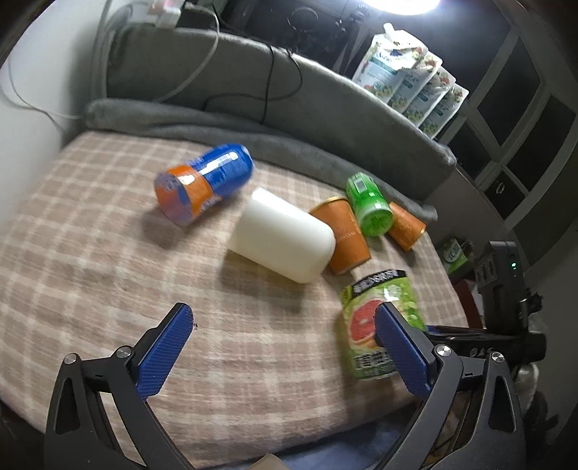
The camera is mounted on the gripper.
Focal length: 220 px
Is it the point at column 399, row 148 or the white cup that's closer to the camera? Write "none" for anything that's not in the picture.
The white cup.

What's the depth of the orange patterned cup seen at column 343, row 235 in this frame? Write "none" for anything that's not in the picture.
25.3 cm.

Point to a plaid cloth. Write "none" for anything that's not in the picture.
none

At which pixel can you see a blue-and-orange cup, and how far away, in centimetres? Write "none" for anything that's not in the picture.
column 202, row 184, 20.7 cm

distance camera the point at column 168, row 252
20.3 cm.

